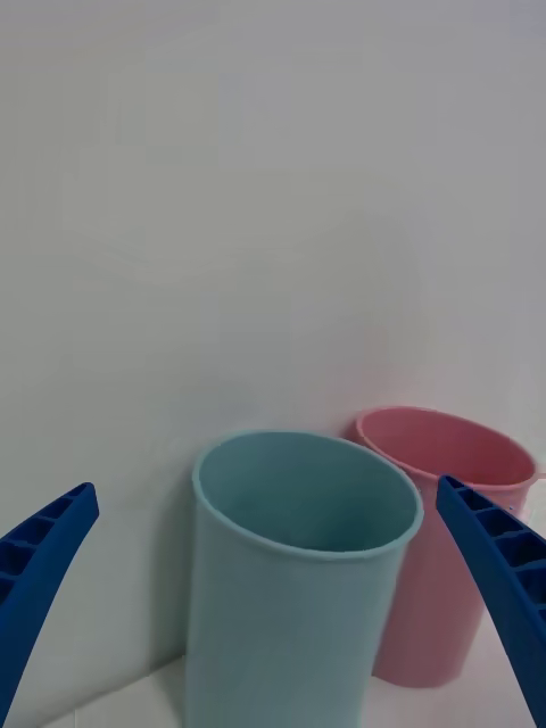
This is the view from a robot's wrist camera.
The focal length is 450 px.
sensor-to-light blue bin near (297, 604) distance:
26.5cm
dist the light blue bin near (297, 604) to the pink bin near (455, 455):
30.1cm
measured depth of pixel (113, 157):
26.8cm
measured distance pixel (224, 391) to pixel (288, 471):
10.0cm
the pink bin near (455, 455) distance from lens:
49.5cm
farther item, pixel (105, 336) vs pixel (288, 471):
pixel (288, 471)
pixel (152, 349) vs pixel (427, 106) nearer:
pixel (152, 349)
